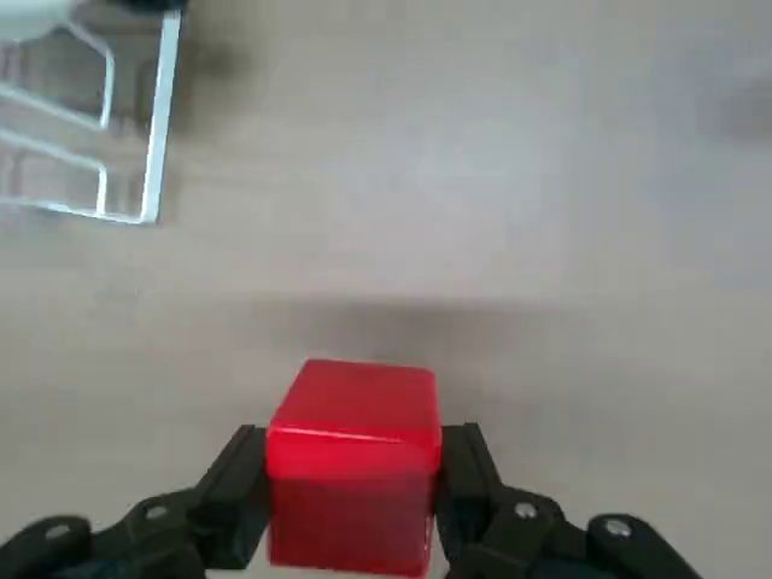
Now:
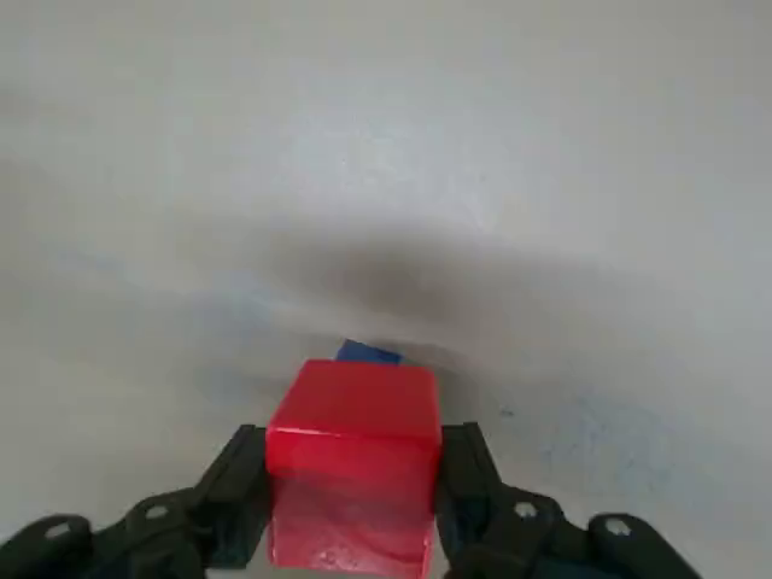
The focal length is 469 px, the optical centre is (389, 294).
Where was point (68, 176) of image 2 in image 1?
out of view
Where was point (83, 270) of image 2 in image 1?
[541, 67]
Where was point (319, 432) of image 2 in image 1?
moved
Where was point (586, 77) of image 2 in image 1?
out of view
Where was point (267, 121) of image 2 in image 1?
out of view
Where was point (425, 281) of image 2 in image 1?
out of view
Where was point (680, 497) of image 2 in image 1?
out of view
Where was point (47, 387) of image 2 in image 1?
[513, 195]
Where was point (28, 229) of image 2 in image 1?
[483, 39]
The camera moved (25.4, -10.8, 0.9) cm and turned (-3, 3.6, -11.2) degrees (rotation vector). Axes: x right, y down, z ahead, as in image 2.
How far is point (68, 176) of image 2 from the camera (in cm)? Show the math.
In image 1: out of view, so can't triangulate
Depth ≈ 23.8 cm
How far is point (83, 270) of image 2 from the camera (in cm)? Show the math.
In image 1: (541, 67)
Lens distortion: small
Corrected for the turn = (541, 67) rotated by (3, -3.6, 11.2) degrees = (556, 73)
Disparity in x = 556 − 83 = 473 px
Pixels from centre = 556 − 389 = 167 px
Depth = (focal length × move right − pixels from centre × move ahead) / disparity = (469 × 25.4 − 167 × 0.9) / 473 = (11912.6 − 150.3) / 473 = 11762.3 / 473 = 24.9 cm
